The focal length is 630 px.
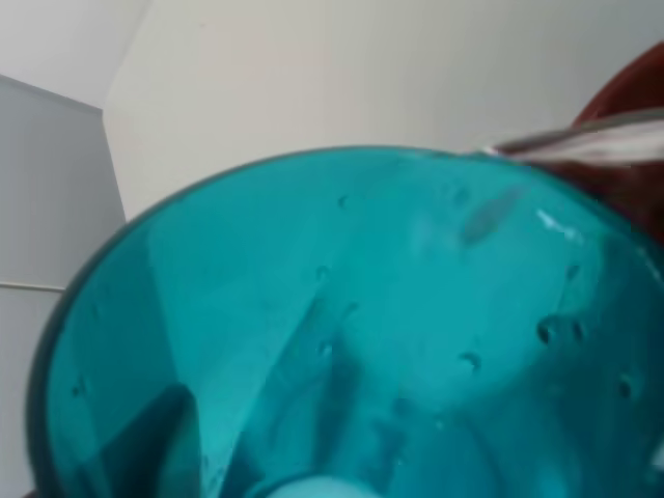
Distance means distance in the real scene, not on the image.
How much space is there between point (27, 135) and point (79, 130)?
54mm

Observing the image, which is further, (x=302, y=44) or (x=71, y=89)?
(x=71, y=89)

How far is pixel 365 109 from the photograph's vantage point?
1.093 ft

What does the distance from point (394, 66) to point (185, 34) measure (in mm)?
255

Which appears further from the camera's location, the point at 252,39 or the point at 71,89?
the point at 71,89

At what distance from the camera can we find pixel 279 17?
41.0 centimetres

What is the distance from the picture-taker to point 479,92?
277 mm

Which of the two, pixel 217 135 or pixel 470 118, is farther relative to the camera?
pixel 217 135

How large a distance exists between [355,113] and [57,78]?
36.2 cm

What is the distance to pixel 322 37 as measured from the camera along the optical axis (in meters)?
0.372

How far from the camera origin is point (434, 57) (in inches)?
11.85

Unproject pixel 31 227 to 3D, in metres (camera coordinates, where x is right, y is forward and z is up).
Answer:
(-0.243, 0.518, 0.015)

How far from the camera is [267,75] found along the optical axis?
1.349 ft

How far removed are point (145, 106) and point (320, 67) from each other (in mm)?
242

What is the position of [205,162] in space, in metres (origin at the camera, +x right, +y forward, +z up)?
(-0.090, 0.457, 0.060)

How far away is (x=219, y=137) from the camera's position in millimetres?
448

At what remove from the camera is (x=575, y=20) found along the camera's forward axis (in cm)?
24.7

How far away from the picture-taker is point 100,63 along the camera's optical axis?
58.2cm

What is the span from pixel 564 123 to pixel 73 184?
0.454 meters

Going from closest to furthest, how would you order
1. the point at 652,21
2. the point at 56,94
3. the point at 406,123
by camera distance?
the point at 652,21 → the point at 406,123 → the point at 56,94

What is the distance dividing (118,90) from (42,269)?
0.639 feet

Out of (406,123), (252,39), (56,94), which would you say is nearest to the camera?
(406,123)

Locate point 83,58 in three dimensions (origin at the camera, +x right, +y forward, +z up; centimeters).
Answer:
(-22.1, 57.1, 16.8)
